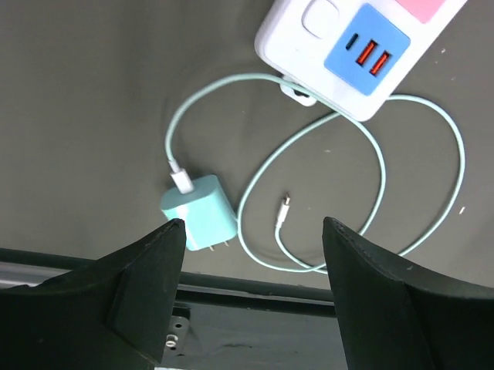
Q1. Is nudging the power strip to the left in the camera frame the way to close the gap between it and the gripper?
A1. Yes.

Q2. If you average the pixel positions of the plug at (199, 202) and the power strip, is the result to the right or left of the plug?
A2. Right.

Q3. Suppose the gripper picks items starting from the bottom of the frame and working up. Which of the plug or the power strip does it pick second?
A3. The power strip.

